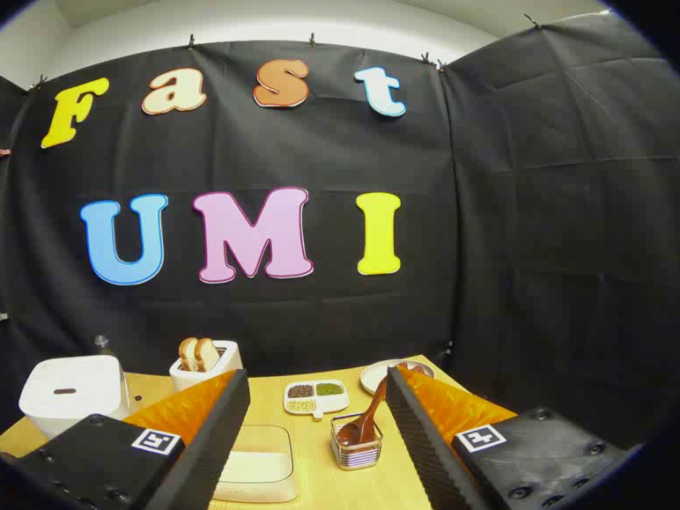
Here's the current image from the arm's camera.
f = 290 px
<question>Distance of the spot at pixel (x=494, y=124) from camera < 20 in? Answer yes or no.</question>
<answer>No</answer>
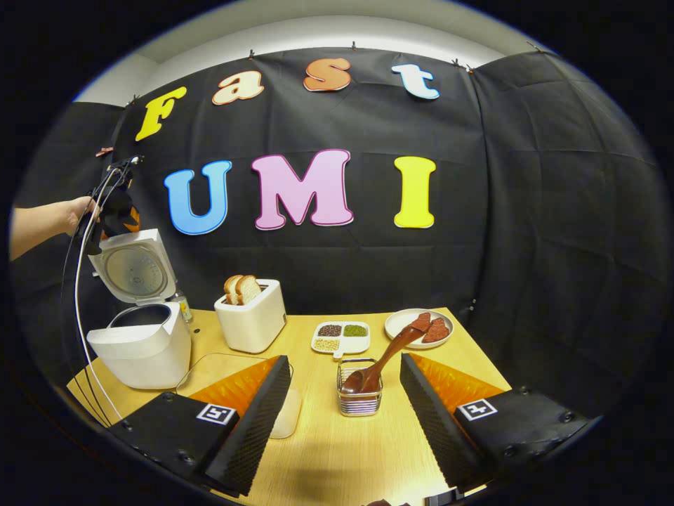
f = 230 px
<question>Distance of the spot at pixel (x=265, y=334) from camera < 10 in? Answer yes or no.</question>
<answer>No</answer>
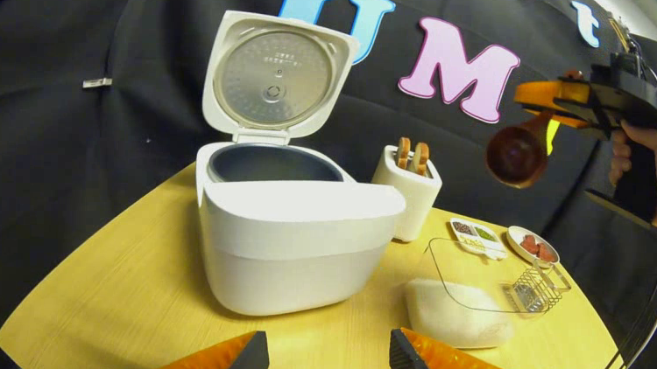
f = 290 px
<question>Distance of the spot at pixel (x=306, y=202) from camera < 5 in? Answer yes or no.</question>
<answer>No</answer>
